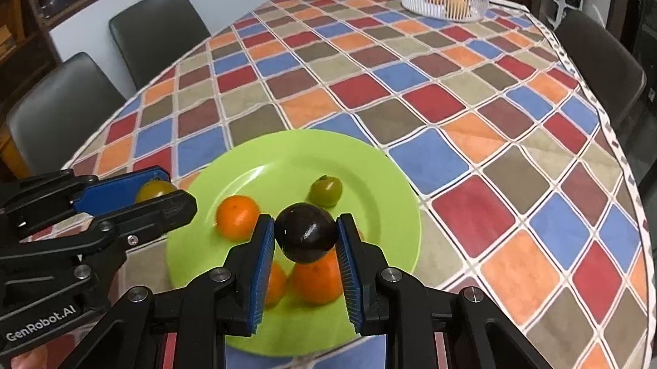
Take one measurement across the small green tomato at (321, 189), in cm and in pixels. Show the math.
True size ≈ 2.8 cm
Endpoints: (310, 185), (340, 197)
Size in pixels = √((340 - 310)² + (197 - 185)²) = 32 px
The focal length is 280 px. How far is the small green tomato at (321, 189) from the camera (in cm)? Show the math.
Distance = focal length × true size / size in pixels = 280 × 2.8 / 32 = 24.5 cm
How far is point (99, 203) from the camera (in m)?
0.125
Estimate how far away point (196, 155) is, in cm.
33.0
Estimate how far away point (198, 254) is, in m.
0.218
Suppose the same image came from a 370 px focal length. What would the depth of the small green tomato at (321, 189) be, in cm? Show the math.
Distance = focal length × true size / size in pixels = 370 × 2.8 / 32 = 32.4 cm
